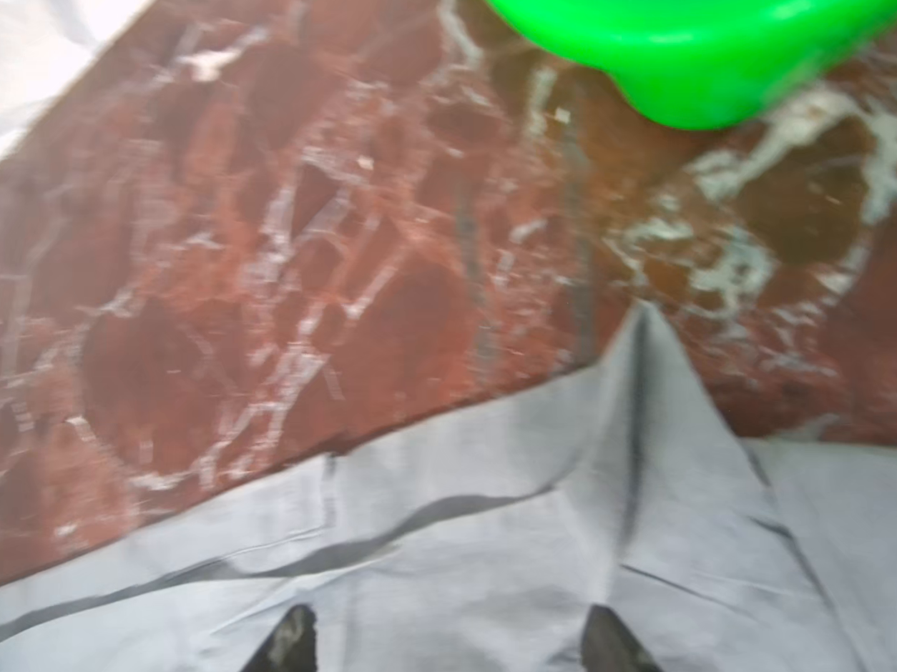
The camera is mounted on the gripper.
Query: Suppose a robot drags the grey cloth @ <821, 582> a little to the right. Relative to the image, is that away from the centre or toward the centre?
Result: Away from the centre.
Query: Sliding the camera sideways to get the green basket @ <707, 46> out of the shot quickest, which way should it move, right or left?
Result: Left.
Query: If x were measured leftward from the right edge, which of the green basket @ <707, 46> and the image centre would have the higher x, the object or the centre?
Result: The centre.
